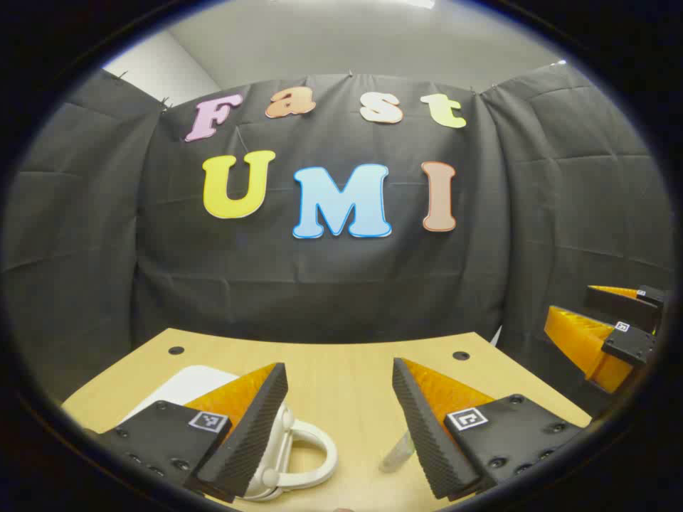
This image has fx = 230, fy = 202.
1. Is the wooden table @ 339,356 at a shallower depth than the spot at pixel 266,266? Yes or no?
Yes
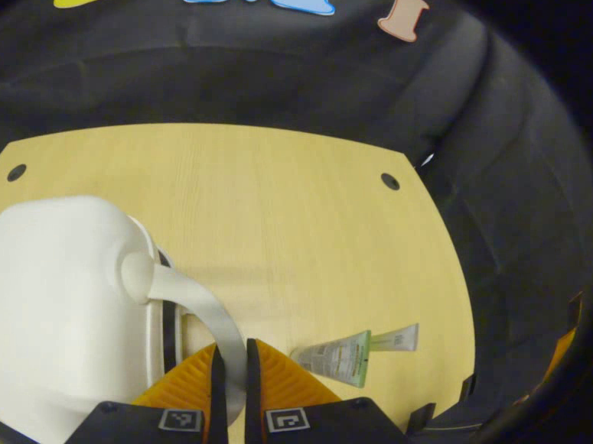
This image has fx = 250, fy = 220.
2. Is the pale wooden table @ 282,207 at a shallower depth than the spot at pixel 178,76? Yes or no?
Yes
